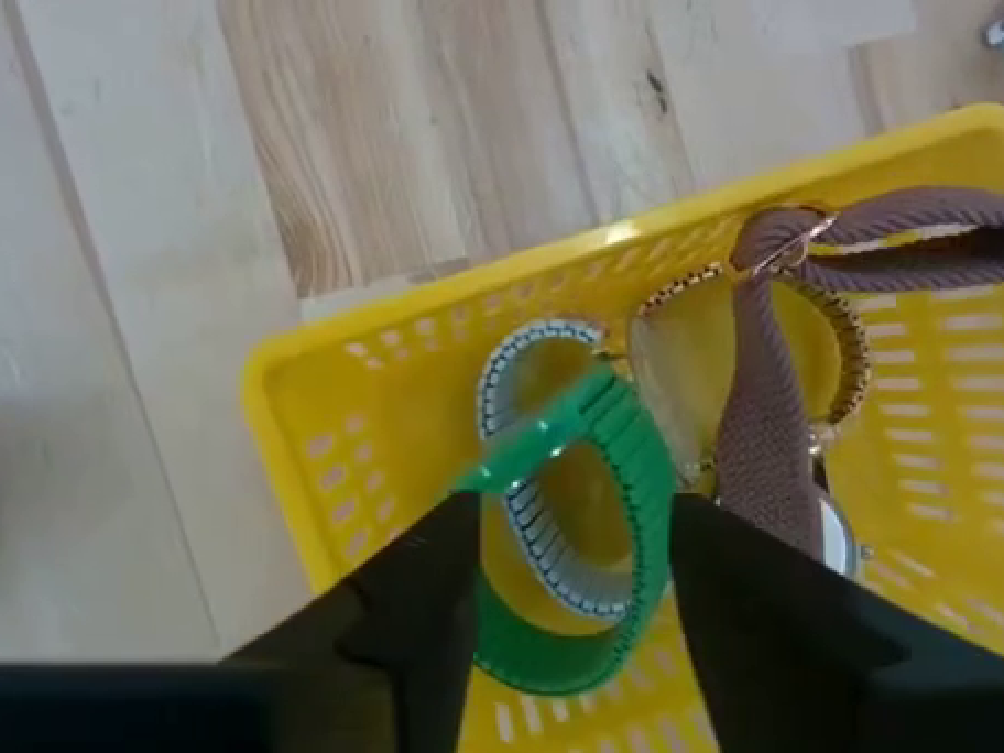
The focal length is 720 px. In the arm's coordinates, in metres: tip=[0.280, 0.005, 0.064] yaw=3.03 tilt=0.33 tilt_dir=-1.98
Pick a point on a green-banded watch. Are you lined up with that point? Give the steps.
Green-banded watch: pixel (575, 540)
Going straight down, the gripper lands at: (528, 467)
Error right in the image ≈ 0.012 m
Error up in the image ≈ -0.020 m
Image right, in the arm's axes = (cos(yaw), sin(yaw)) = (cos(3.03), sin(3.03)) = (-0.994, 0.111)
Image up, in the arm's axes = (-sin(yaw), cos(yaw)) = (-0.111, -0.994)
Move = error right × image right + error up × image up = 0.012 × (-0.994, 0.111) + (-0.020) × (-0.111, -0.994) = (-0.010, 0.021) m
New position = tip + move = (0.280, 0.005) + (-0.010, 0.021) = (0.270, 0.026) m
Length of the move = √((-0.010)² + 0.021²) = 0.023 m
Lined up (within 0.02 m)? 0.023 ≥ 0.02, so no
